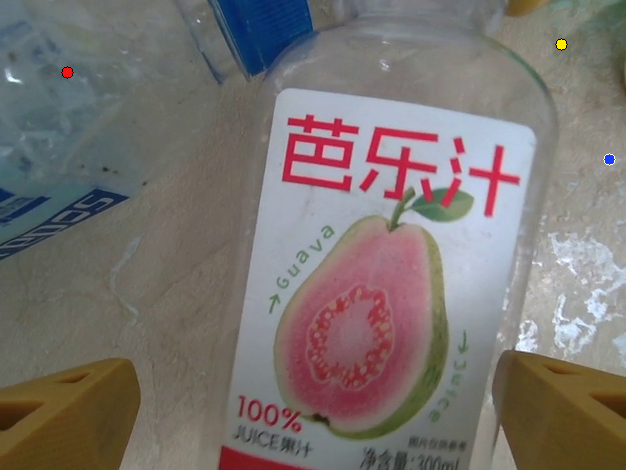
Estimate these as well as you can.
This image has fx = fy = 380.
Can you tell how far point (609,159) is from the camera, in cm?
11.3
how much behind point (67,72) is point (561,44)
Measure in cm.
3.9
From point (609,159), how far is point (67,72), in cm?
14.3
